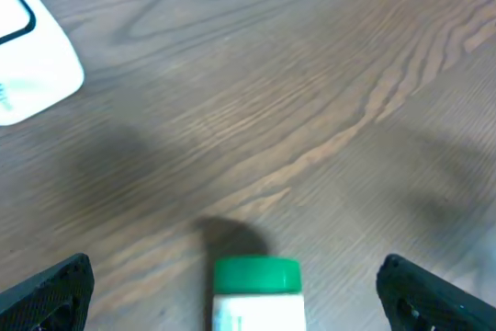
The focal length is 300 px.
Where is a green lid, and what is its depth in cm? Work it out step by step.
Location: (247, 275)
Edge pixels: (214, 274), (299, 274)
Span in the image = 299 - 214 = 85 px
Physical span ≈ 5.9 cm
Depth = focal length * physical span / span in the image = 300 * 5.9 / 85 = 20.8 cm
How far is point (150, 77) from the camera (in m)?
0.31
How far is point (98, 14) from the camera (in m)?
0.33
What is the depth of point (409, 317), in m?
0.08
